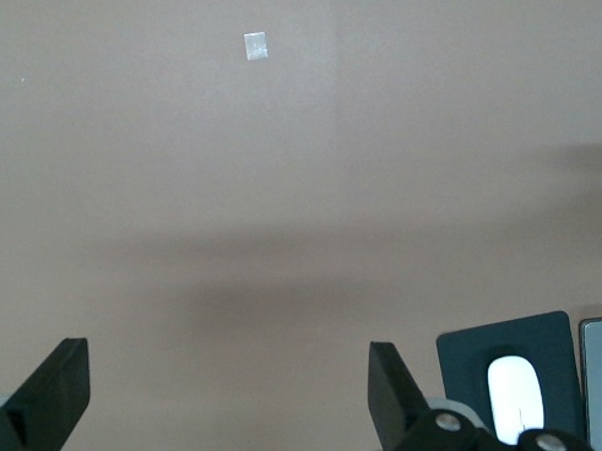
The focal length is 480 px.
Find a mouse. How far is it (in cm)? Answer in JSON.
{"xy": [513, 395], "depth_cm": 56.7}
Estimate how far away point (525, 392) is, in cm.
56.6
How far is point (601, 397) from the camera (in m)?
0.571
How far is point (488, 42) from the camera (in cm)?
54.5
